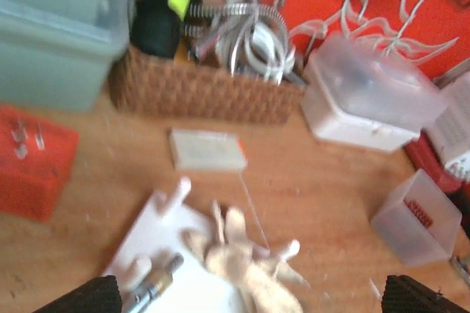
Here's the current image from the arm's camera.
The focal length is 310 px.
Determine whether the white base plate at <200, 312> is positioned to the right of the gripper in the frame.

no

how much to move the arm left or right and up or down so it lines up with the wicker basket at <147, 83>
I need it in centimetres. Just the number. Positive means right and up.

-12, 2

how far forward must the claw go to be level with the wicker basket at <147, 83>
I need it in centimetres. Just the number.

28

What's the image-vertical offset of the white base plate at <200, 312> from the gripper's line in the wrist camera? I need it in centimetres. Just the number. Use signs: + is up.

-15

